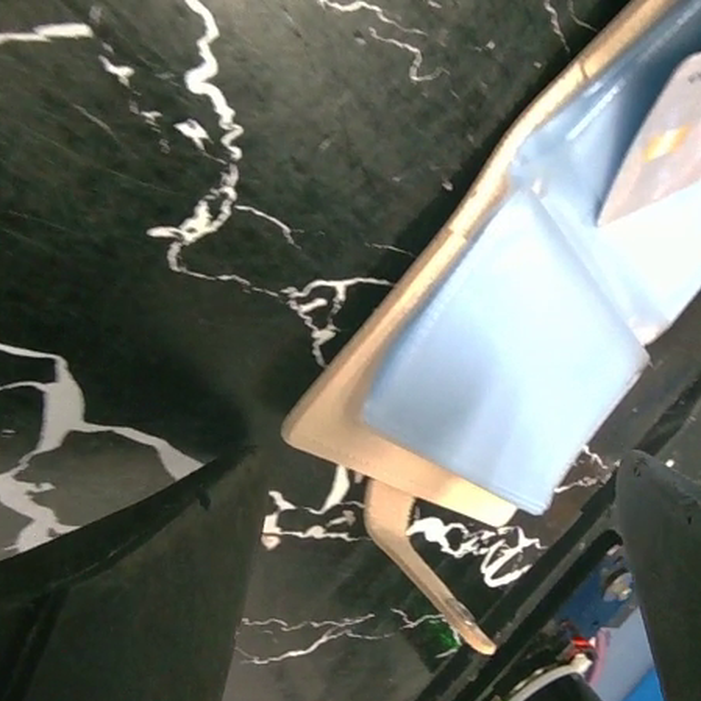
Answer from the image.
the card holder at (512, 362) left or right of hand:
right
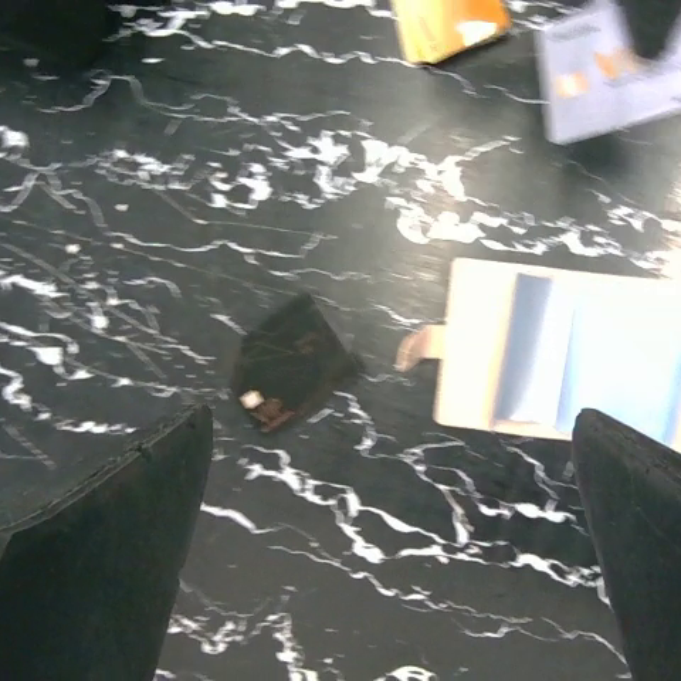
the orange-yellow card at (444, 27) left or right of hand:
right
